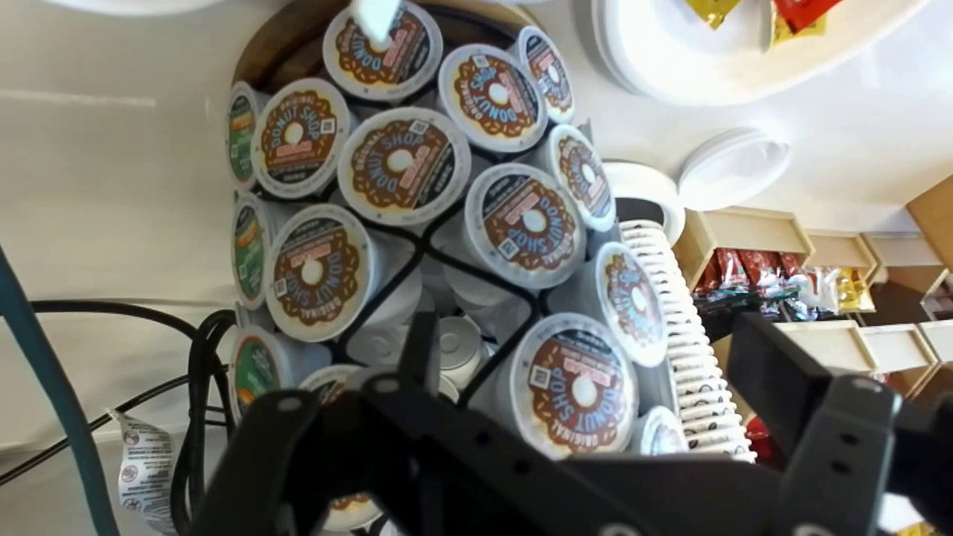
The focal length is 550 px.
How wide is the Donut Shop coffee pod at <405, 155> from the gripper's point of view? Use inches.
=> That'd be about 1.9 inches.
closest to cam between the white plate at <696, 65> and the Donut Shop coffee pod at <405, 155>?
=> The Donut Shop coffee pod sits closer.
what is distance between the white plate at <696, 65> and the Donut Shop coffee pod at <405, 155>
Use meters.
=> The distance is about 0.236 meters.
